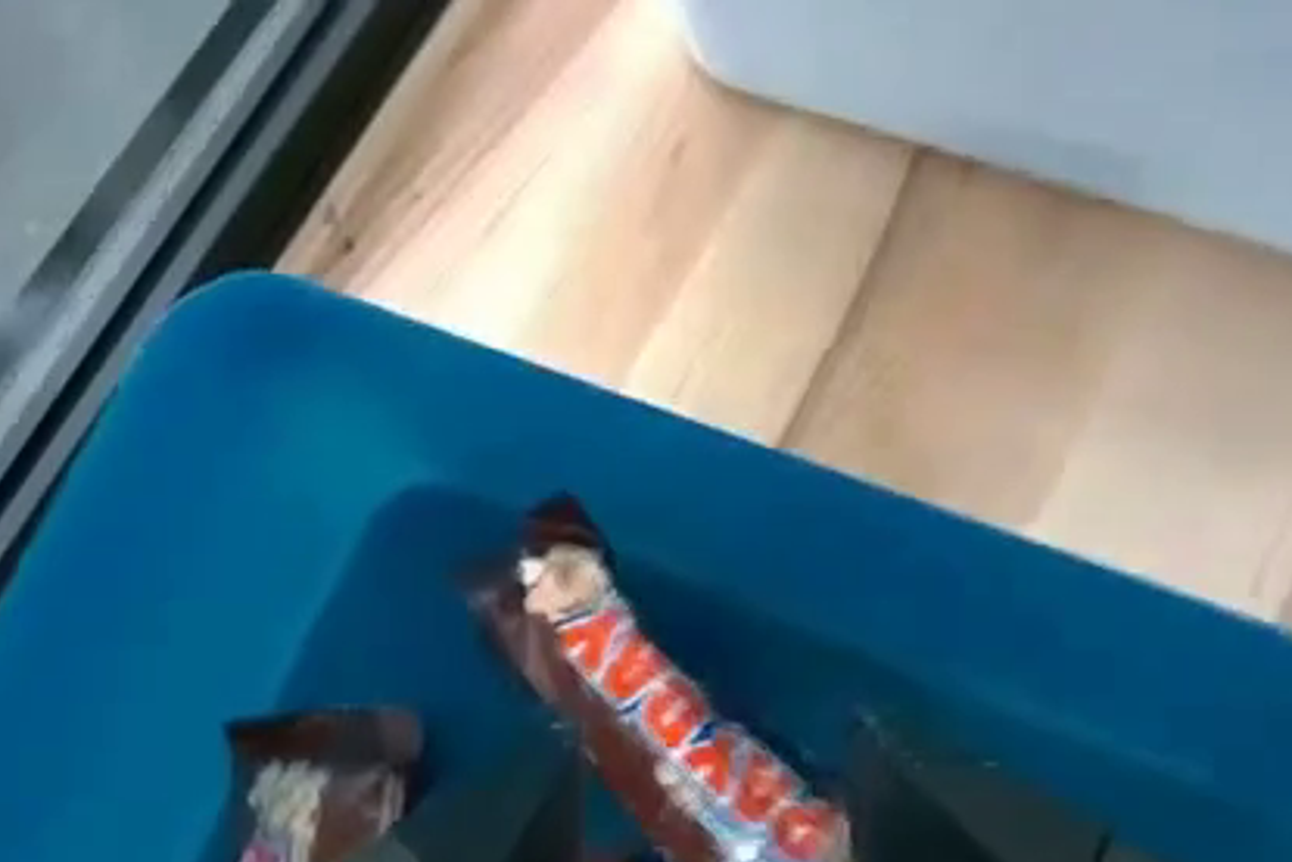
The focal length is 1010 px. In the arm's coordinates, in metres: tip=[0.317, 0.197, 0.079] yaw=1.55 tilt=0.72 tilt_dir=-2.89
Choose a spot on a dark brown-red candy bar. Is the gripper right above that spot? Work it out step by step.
Dark brown-red candy bar: at (751, 838)
Going straight down, the gripper lands at: (768, 799)
Error right in the picture ≈ -0.003 m
Error up in the picture ≈ -0.006 m
Picture right, in the arm's axes = (cos(yaw), sin(yaw)) = (cos(1.55), sin(1.55)) = (0.021, 1.000)
Picture up, in the arm's axes = (-sin(yaw), cos(yaw)) = (-1.000, 0.021)
Move = error right × picture right + error up × picture up = -0.003 × (0.021, 1.000) + (-0.006) × (-1.000, 0.021) = (0.006, -0.003) m
Target = tip + move = (0.317, 0.197) + (0.006, -0.003) = (0.323, 0.194) m
Length of the move = √(0.006² + (-0.003)²) = 0.007 m
Lined up (within 0.02 m)? 0.007 < 0.02, so yes
